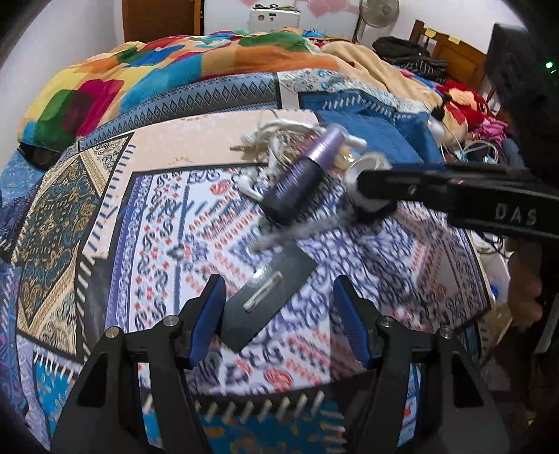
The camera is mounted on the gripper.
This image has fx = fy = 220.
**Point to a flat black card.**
(265, 300)

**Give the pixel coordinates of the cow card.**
No cow card in view, so I can't say.

